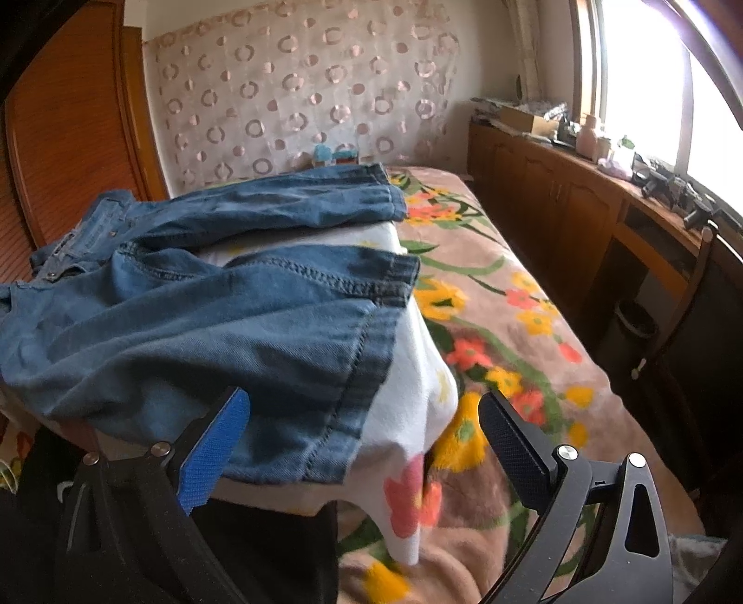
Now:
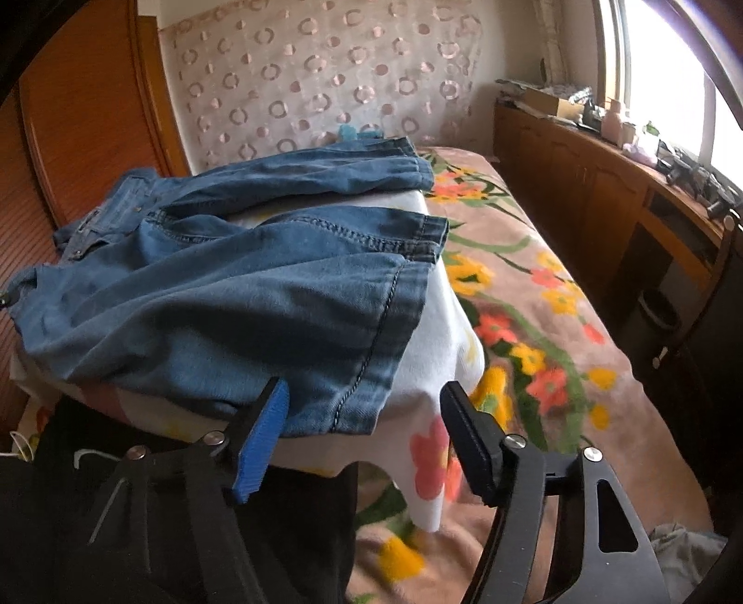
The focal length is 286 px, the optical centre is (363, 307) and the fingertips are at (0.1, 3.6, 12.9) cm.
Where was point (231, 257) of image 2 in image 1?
[202, 300]
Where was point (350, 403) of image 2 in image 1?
[322, 454]
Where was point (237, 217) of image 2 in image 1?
[209, 249]
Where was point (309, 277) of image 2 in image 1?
[276, 331]
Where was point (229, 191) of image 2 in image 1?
[201, 224]
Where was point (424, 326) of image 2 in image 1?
[394, 374]
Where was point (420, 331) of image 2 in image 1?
[391, 379]
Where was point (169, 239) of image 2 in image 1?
[142, 273]
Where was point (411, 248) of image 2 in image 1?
[381, 290]
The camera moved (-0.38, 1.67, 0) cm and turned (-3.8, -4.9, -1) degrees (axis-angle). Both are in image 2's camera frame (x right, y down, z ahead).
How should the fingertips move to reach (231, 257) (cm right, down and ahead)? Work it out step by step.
In image 1: (202, 300)
Lens distortion: too large to triangulate
Depth ~ 17.6 cm
Right of the camera ~ -8.9 cm
Down from the camera ~ -3.4 cm
Offset = (right, down, depth) - fingertips = (-8.9, -3.4, 17.6) - (0.1, 3.6, 12.9) = (-9.0, -7.0, 4.7) cm
Would the fingertips close on that exact spot? no
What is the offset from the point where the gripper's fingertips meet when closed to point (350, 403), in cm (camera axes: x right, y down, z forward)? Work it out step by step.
In image 1: (322, 454)
Lens distortion: too large to triangulate
Depth ~ 11.5 cm
Right of the camera = (x - centre x) * depth / focal length = (350 - 363) * 11.5 / 286 = -0.5 cm
Down from the camera = (y - centre y) * depth / focal length = (403 - 307) * 11.5 / 286 = 3.9 cm
Offset = (right, down, depth) - fingertips = (-0.5, 3.9, 11.5) - (0.1, 3.6, 12.9) = (-0.6, 0.3, -1.4) cm
Would the fingertips close on that exact spot? yes
